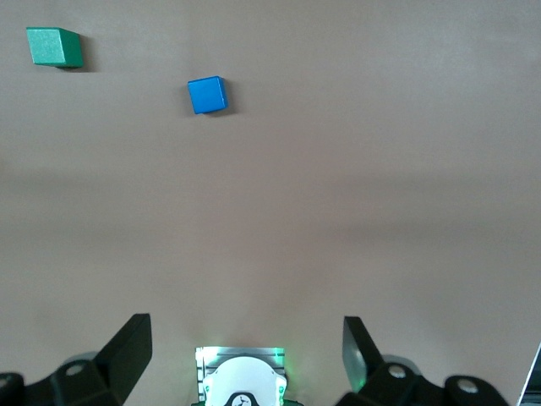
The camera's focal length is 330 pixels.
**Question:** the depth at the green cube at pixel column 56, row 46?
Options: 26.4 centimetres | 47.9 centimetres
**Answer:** 47.9 centimetres

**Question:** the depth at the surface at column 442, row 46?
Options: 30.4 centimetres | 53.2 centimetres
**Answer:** 53.2 centimetres

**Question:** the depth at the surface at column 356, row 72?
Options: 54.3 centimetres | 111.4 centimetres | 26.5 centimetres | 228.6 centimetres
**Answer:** 54.3 centimetres

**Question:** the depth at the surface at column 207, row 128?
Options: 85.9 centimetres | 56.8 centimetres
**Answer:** 56.8 centimetres

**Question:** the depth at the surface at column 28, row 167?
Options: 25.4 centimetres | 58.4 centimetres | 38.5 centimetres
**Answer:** 58.4 centimetres

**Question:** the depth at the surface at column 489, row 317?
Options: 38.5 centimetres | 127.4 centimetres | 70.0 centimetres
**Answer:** 70.0 centimetres

